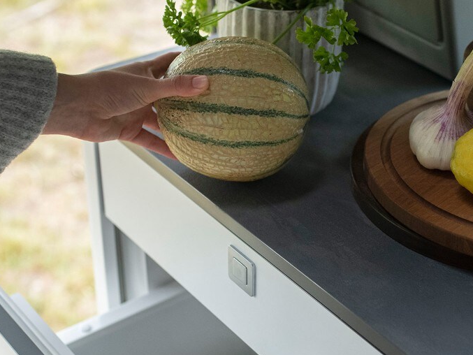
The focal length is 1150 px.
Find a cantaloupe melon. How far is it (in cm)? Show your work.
Location: (235, 110)
Endpoints: (187, 164), (284, 52)
Size in the image = √((284 - 187)² + (164 - 52)²) = 148 px
Physical size ≈ 12.1 cm
Distance = focal length × physical size / size in the image = 1150 × 12.1 / 148 = 94.0 cm
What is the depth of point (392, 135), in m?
1.04
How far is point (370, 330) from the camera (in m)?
0.88
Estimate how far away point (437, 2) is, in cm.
118.1
